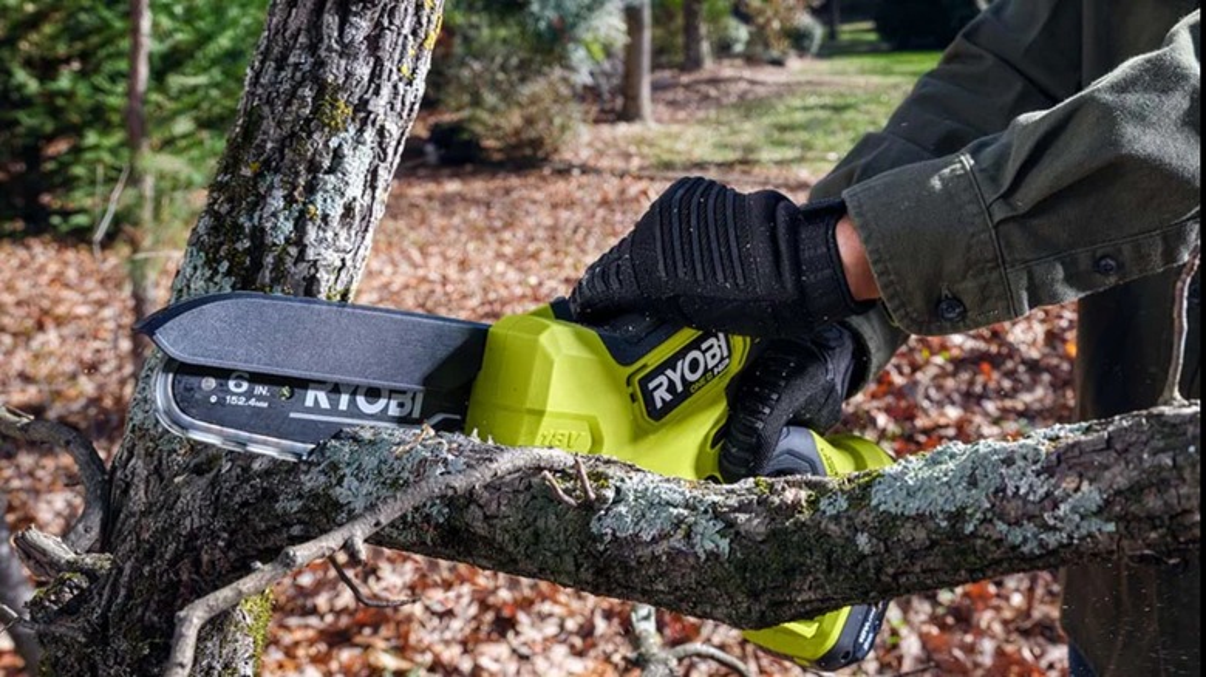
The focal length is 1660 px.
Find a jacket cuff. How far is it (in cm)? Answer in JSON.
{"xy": [933, 248], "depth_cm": 84.3}
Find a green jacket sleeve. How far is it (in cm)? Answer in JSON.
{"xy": [1044, 201], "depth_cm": 82.7}
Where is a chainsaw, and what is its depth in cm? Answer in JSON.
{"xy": [490, 398], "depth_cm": 89.9}
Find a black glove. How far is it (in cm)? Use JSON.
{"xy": [725, 265], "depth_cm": 88.3}
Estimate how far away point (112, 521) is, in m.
1.050
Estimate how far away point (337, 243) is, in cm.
105.4
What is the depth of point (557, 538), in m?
0.801
